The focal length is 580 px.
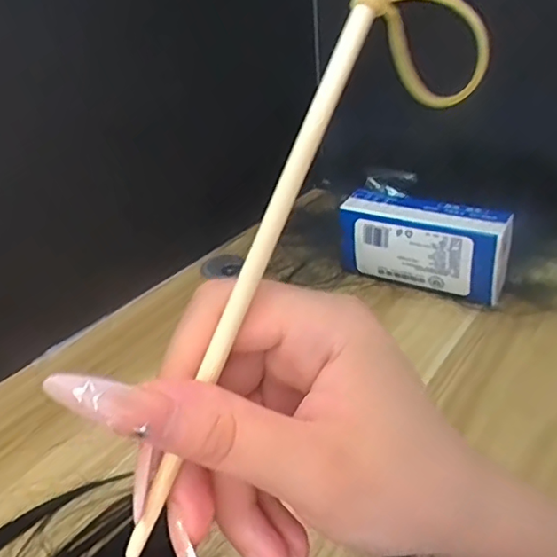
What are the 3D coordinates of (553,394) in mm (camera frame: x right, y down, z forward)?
(272, 114, 582)

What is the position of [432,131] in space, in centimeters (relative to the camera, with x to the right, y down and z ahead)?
(19.9, -19.0, 75.2)

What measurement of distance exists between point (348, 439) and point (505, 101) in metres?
0.495

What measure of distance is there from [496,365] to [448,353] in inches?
1.95

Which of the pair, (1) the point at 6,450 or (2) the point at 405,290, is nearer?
(1) the point at 6,450

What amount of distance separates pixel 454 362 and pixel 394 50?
16.32 inches

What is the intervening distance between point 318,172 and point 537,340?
45.8 cm

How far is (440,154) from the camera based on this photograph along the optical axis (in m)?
0.780

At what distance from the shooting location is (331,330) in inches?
6.51

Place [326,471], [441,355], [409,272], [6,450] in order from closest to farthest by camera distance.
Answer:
[326,471], [6,450], [441,355], [409,272]

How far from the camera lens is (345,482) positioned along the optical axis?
0.156m

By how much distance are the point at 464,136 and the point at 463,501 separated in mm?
610

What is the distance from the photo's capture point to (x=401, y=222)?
63.3 cm

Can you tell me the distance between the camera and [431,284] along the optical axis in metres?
0.646

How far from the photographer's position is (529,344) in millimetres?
588

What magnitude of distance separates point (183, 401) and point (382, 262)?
0.539 m

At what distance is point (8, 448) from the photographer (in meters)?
0.492

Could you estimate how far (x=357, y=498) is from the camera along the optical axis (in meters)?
0.157

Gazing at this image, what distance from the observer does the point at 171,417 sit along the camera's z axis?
14.5 cm

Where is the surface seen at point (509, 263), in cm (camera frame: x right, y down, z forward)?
(25.7, -1.6, 65.1)

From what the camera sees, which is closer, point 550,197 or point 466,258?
point 466,258

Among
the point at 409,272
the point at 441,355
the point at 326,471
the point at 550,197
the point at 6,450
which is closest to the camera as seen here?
the point at 326,471
